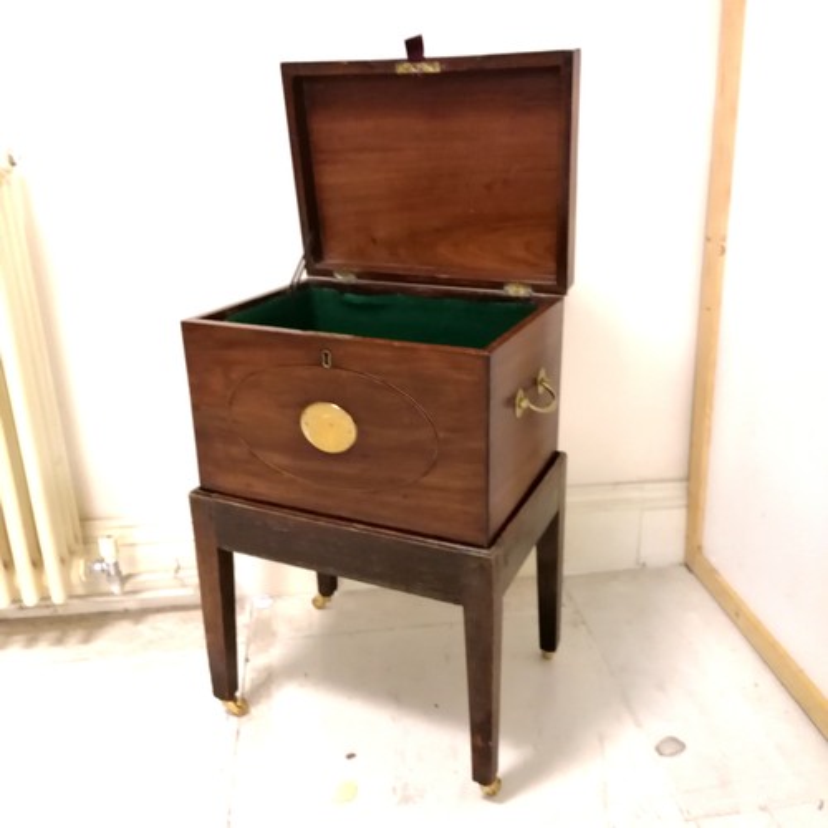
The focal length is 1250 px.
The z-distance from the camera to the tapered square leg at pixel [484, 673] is 1.68 m.
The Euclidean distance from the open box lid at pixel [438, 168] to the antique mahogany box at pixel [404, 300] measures 0.20 m.
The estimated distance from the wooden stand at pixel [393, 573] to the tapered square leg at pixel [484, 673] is 0.18 m.
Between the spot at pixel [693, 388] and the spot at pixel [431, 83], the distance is 0.76 m.
